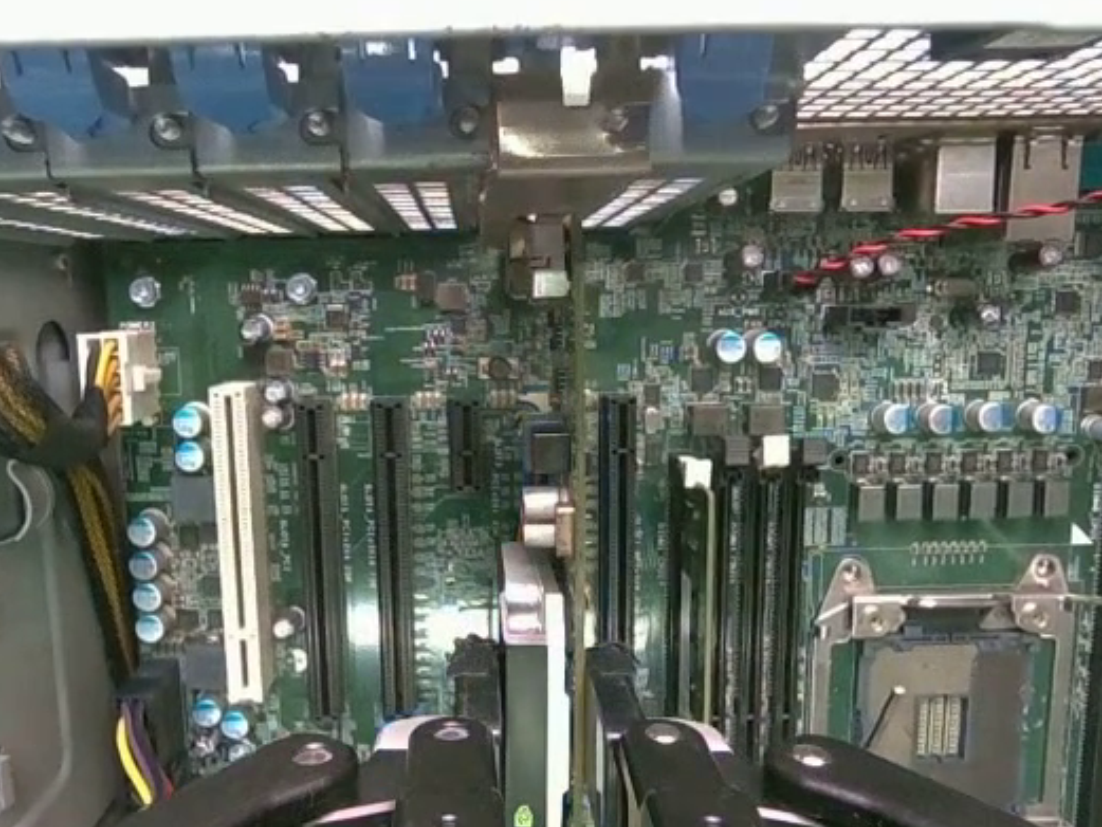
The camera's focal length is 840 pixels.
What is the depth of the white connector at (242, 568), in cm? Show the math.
Actual size ~ 8.6 cm
Opposite edges: (234, 381), (249, 700)
Size in the image = sqrt((249 - 234)**2 + (700 - 381)**2) = 319 px
Distance = focal length * actual size / size in the image = 840 * 8.6 / 319 = 22.6 cm
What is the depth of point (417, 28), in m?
0.072
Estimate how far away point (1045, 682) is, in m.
0.241
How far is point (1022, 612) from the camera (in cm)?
23.4
